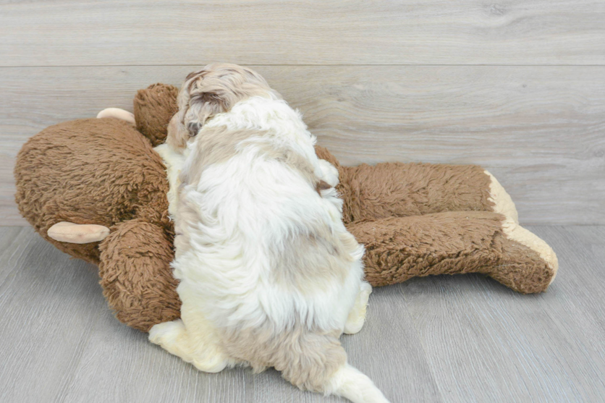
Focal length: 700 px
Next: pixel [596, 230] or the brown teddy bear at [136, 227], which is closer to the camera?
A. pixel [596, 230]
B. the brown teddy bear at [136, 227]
B. the brown teddy bear at [136, 227]
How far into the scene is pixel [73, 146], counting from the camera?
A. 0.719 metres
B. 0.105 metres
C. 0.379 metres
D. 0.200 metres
A. 0.719 metres
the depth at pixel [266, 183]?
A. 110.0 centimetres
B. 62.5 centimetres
B. 62.5 centimetres
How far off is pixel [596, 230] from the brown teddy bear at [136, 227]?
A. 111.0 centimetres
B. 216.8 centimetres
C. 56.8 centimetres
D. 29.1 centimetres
C. 56.8 centimetres
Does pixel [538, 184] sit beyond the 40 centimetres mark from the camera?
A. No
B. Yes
B. Yes
